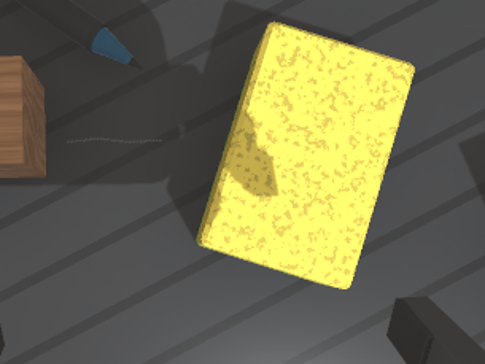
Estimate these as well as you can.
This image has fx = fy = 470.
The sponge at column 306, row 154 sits 7 inches from the camera.
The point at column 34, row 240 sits 7 inches from the camera.
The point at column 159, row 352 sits 7 inches from the camera.
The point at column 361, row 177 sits 7 inches from the camera.
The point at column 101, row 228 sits 7 inches from the camera.
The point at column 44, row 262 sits 7 inches from the camera.
